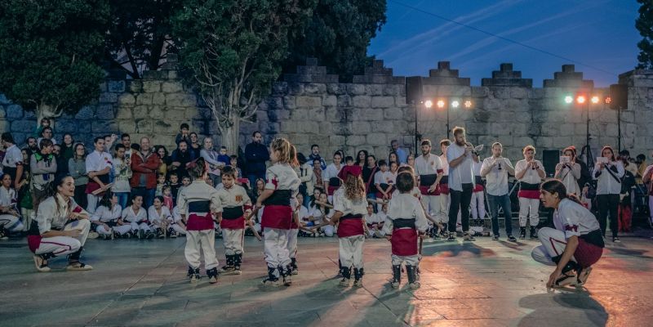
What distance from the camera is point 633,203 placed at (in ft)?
51.2

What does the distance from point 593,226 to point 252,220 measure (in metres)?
7.08

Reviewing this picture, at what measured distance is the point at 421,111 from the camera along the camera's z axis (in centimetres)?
1847

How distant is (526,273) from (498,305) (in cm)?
218

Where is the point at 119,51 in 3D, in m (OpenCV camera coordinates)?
(-7.55, -4.07, 22.34)

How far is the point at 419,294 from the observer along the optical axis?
6.57 metres

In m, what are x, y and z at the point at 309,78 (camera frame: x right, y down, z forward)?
(-0.49, -2.47, 17.92)

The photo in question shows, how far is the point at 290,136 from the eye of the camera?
17.8 meters

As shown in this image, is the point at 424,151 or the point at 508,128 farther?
the point at 508,128

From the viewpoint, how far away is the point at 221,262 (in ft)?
30.2

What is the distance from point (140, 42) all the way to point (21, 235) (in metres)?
11.3

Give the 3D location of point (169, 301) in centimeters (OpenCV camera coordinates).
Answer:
(-162, 142, 630)

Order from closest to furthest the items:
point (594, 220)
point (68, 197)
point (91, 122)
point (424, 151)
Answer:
1. point (594, 220)
2. point (68, 197)
3. point (424, 151)
4. point (91, 122)

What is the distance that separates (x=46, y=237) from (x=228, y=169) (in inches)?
104

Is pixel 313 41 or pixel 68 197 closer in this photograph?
pixel 68 197

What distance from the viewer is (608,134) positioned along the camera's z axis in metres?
19.2

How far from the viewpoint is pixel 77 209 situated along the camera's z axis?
877cm

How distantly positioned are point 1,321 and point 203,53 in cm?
1026

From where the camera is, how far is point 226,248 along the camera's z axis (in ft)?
27.1

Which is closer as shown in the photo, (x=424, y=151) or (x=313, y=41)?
(x=424, y=151)

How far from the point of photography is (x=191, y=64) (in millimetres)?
14945

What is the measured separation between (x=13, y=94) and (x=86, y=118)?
2.51m

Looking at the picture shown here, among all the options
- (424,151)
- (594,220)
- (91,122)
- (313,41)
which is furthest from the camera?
(313,41)
